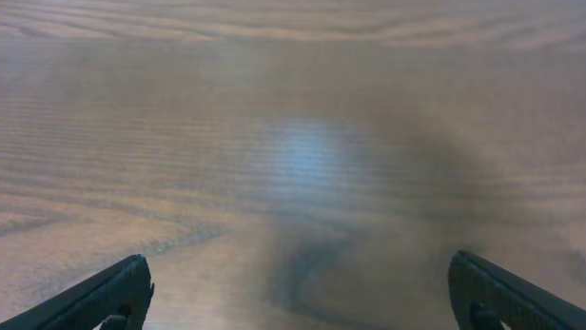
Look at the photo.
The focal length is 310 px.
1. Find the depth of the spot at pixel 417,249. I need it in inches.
I'd estimate 7.4 in.
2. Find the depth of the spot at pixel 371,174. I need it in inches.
I'd estimate 8.4 in.
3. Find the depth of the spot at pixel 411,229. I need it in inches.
I'd estimate 7.6 in.
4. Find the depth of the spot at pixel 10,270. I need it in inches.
I'd estimate 7.3 in.
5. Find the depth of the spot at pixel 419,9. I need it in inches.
I'd estimate 11.8 in.
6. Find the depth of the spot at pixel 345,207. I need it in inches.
I'd estimate 7.9 in.
